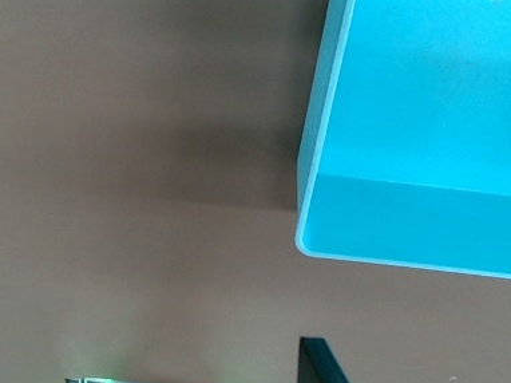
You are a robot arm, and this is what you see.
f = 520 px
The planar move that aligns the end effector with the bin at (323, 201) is 5 inches to the right and 0 inches up.
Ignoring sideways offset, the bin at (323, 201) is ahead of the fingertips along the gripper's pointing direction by 9 inches.
